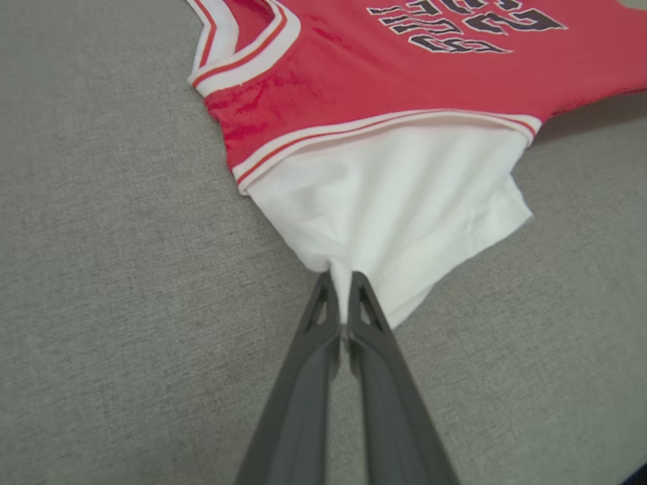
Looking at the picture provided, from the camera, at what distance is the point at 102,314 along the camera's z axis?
0.498 ft

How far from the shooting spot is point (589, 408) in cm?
15.9

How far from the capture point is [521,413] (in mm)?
155

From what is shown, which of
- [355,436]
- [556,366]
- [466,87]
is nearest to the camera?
[355,436]

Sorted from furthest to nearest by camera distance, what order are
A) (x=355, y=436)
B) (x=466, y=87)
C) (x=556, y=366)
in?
(x=466, y=87), (x=556, y=366), (x=355, y=436)

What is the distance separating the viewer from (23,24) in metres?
0.236

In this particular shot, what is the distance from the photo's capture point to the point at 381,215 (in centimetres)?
14.6

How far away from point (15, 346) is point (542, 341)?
0.837ft

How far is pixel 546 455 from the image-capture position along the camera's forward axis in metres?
0.148

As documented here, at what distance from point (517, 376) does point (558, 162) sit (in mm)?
150

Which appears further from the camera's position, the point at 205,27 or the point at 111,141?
the point at 205,27

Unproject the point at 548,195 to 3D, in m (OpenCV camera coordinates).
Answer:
(0.147, -0.031, 0.204)

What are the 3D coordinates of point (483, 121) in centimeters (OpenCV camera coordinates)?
(8.5, -6.5, 17.1)

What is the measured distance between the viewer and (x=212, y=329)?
0.153 m

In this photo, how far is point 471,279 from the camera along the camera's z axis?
0.576ft

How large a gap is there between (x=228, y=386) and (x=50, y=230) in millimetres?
116

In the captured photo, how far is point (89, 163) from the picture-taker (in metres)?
0.183

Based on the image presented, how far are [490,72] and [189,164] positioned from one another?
203 millimetres

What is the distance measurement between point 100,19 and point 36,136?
0.362 feet

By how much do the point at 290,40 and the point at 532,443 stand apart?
0.272m

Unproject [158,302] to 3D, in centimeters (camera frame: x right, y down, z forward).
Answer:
(-7.5, 2.7, 15.6)

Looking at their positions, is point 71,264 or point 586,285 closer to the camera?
point 71,264
